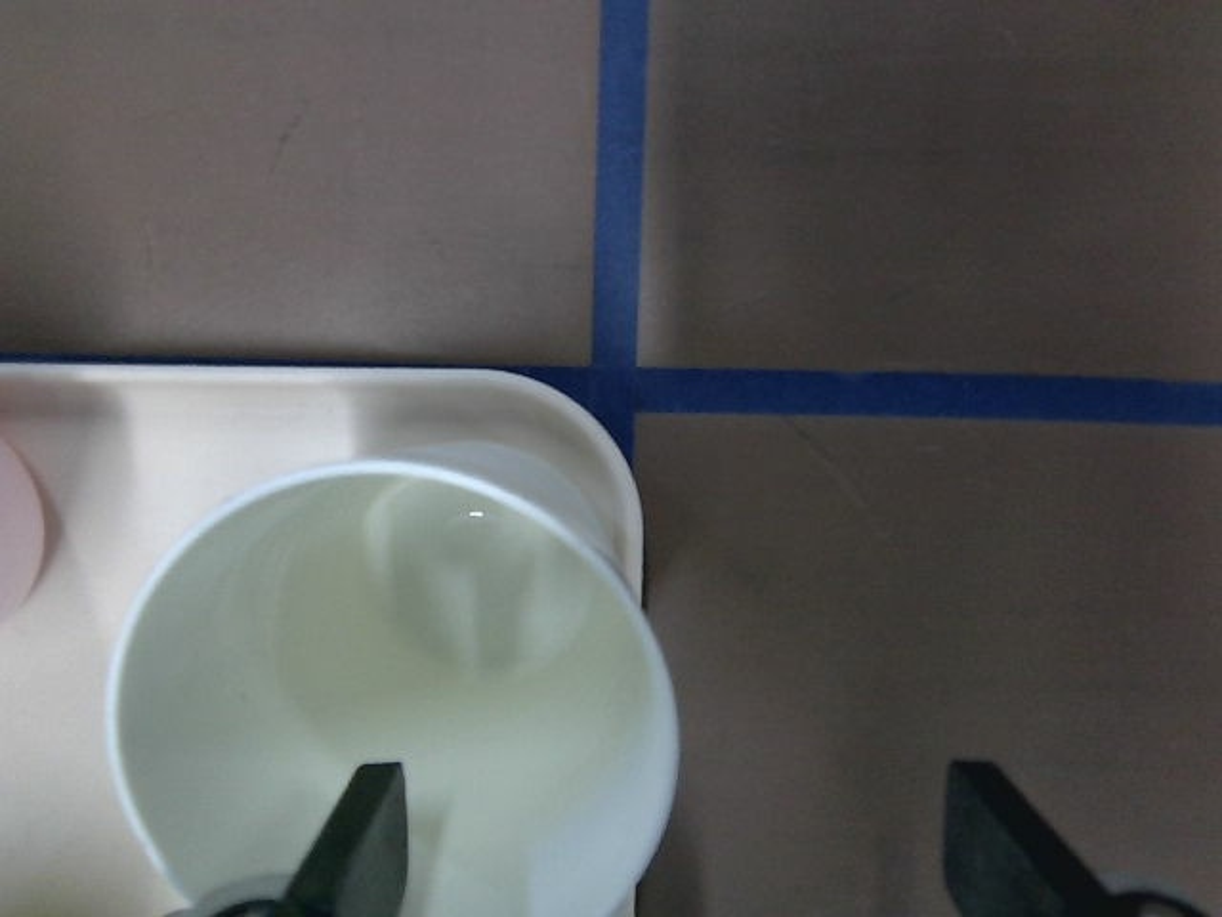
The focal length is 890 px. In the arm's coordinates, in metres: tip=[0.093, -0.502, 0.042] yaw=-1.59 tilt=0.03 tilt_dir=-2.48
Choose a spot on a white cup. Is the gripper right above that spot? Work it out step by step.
White cup: pixel (422, 610)
Going straight down, the gripper lands at: (665, 677)
Offset right in the picture ≈ -0.056 m
Offset up in the picture ≈ 0.019 m
Picture right, in the arm's axes = (cos(yaw), sin(yaw)) = (cos(-1.59), sin(-1.59)) = (-0.019, -1.000)
Picture up, in the arm's axes = (-sin(yaw), cos(yaw)) = (1.000, -0.019)
Move = offset right × picture right + offset up × picture up = -0.056 × (-0.019, -1.000) + 0.019 × (1.000, -0.019) = (0.020, 0.056) m
Target = tip + move = (0.093, -0.502) + (0.020, 0.056) = (0.113, -0.446) m
Distance to move = √(0.020² + 0.056²) = 0.059 m
Lined up (within 0.02 m)? 0.059 ≥ 0.02, so no
